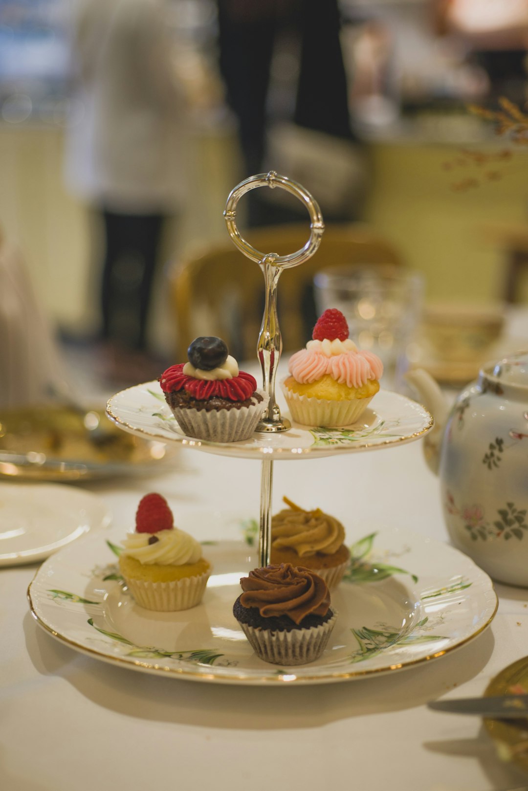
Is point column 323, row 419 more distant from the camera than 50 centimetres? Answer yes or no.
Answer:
Yes
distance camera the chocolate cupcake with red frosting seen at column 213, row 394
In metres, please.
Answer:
Close to 0.639 metres.
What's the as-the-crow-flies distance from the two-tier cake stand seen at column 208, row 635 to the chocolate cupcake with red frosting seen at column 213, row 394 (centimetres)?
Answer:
About 13.2 centimetres, straight-line.
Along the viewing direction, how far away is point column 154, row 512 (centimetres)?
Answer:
Close to 71.2 centimetres.
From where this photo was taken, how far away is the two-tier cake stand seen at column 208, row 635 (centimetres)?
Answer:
It's roughly 67.2 centimetres from the lens.
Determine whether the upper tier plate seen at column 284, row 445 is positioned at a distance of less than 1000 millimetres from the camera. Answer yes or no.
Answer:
Yes
